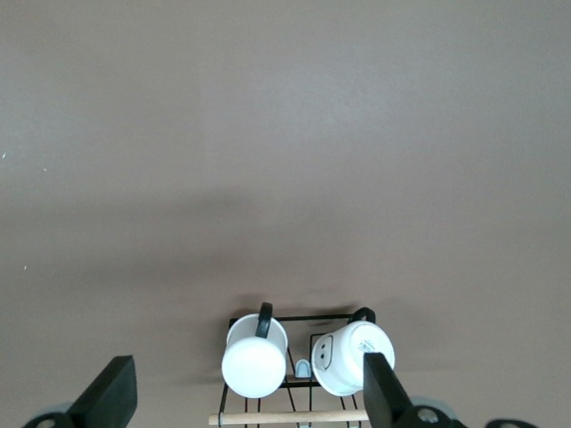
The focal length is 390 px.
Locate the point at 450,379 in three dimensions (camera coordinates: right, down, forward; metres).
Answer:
(0.297, 0.299, 0.693)

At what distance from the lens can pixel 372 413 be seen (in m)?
0.134

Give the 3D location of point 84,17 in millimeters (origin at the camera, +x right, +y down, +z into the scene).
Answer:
(-296, -290, 561)

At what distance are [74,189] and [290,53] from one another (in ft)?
1.319

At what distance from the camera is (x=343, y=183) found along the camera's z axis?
0.619m

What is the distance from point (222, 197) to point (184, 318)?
0.224m

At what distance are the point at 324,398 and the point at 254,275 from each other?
246 millimetres

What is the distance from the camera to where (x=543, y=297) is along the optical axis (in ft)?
2.185

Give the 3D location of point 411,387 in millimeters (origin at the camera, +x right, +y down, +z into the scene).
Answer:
(228, 314, 695)

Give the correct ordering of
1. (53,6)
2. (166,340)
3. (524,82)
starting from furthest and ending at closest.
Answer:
(166,340), (524,82), (53,6)

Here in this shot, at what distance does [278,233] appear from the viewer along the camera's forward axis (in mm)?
633

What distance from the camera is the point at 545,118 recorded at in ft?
1.991

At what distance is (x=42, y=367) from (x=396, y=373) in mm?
634

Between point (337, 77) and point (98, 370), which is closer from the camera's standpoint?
point (337, 77)

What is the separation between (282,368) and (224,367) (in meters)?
0.078

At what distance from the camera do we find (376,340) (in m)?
0.515

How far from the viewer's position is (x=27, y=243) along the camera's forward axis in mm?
625

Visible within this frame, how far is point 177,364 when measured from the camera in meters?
0.675

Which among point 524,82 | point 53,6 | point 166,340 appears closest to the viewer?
point 53,6

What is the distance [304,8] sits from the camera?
0.567 metres

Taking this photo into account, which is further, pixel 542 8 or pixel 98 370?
pixel 98 370

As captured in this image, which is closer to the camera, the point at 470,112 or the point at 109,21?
the point at 109,21

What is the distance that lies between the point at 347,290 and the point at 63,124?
52.9cm
